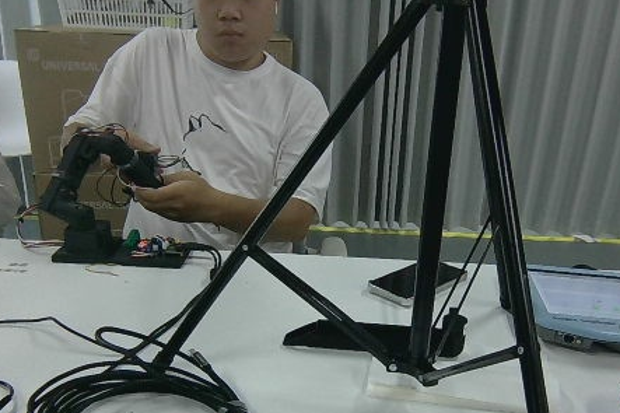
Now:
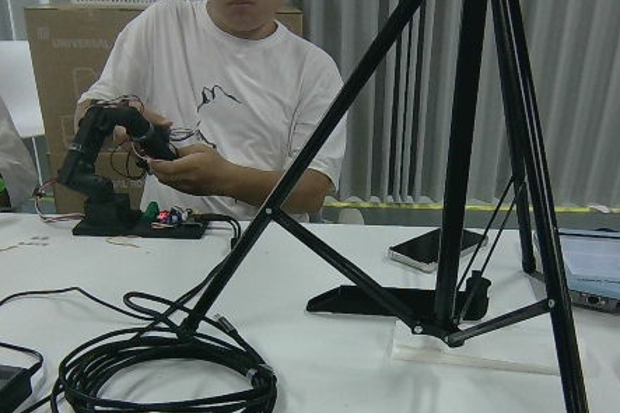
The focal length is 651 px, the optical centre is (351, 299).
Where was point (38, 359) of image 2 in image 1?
[8, 391]
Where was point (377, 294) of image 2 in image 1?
[352, 331]
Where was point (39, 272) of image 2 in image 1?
[16, 300]
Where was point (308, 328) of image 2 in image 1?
[284, 363]
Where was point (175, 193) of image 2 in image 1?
[159, 220]
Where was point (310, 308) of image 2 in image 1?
[286, 342]
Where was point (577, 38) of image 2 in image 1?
[562, 72]
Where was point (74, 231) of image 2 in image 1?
[54, 258]
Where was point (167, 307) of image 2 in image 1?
[139, 341]
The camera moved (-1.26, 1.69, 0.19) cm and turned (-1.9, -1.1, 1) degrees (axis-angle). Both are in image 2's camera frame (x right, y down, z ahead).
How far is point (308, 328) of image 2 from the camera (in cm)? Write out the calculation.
Match in image 1: (284, 363)
Lens distortion: small
Corrected for the turn = (284, 363) rotated by (1.9, 1.1, -1) degrees = (298, 342)
Parallax in y = 342 - 328 = 14 px
Pixels from centre = 342 - 299 = 43 px
Depth = (focal length * move down - pixels from centre * move ahead) / parallax = (651 * 1.69 - 43 * 0.19) / 14 = (1100.19 - 8.17) / 14 = 1092.02 / 14 = 78.0 cm
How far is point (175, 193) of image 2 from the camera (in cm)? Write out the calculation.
Match in image 1: (159, 220)
Lens distortion: small
Corrected for the turn = (159, 220) rotated by (1.9, 1.1, -1) degrees = (170, 202)
Parallax in y = 202 - 193 = 9 px, too small to triangulate
Depth: about 138.0 cm
